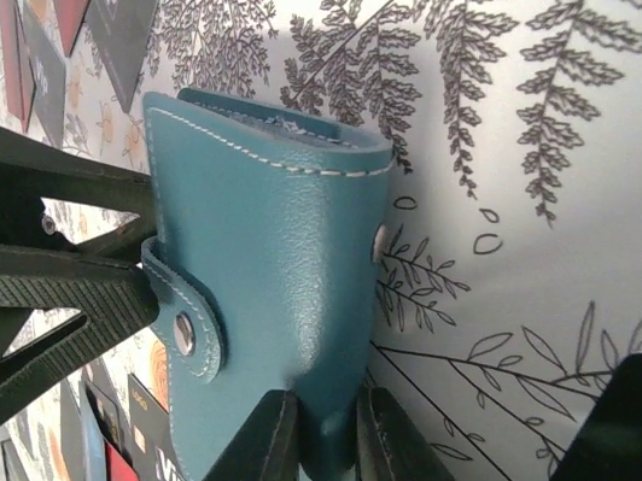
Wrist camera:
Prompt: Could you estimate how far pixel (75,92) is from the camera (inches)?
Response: 9.1

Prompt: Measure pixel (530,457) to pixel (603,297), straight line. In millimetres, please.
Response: 28

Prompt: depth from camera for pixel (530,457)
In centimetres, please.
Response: 7.5

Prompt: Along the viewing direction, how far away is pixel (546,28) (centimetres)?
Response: 6.5

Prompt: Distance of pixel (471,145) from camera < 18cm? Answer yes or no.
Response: Yes.

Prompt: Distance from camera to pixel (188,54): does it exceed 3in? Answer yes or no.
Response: Yes.

